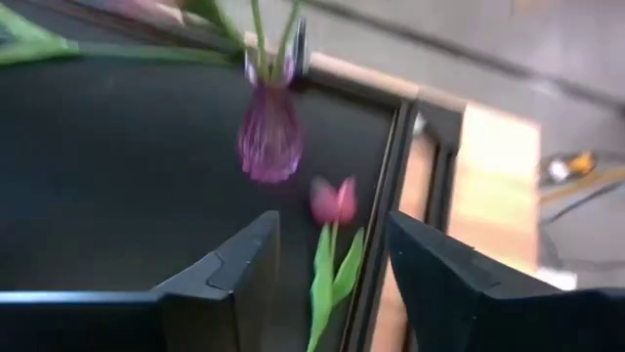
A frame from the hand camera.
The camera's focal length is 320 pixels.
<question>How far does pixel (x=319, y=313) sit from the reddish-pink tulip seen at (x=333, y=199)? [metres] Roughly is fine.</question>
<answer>~0.11 m</answer>
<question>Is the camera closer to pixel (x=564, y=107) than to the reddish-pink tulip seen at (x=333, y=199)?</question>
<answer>No</answer>
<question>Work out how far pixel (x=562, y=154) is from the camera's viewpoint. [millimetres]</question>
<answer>~1347 mm</answer>
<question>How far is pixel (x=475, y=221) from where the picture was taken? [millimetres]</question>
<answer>~333 mm</answer>
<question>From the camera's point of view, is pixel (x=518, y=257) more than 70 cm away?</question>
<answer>No</answer>
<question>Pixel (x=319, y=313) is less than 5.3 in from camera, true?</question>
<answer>No</answer>
